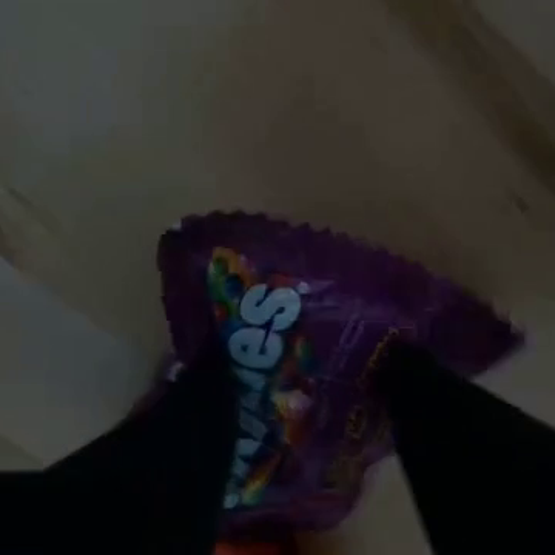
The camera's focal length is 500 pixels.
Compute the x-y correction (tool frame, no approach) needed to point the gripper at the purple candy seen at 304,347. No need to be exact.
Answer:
Left by 4 millimetres, up by 11 millimetres.
